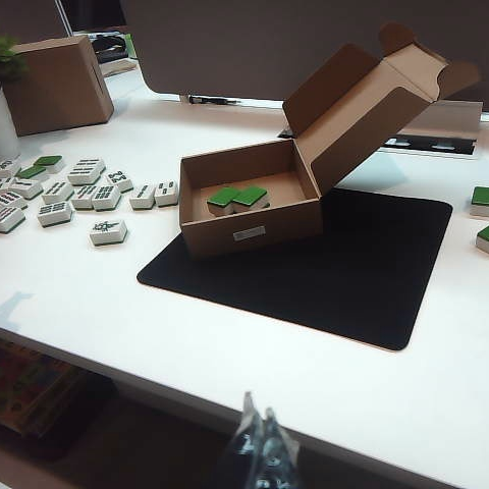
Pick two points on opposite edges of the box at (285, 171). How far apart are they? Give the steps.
True size ≈ 42.0 cm
Endpoints: (185, 241), (446, 60)
Size in pixels = √((446 - 185)² + (241 - 60)²) = 318 px
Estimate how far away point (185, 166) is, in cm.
75.3
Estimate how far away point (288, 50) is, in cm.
93.8
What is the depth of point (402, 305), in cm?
53.0
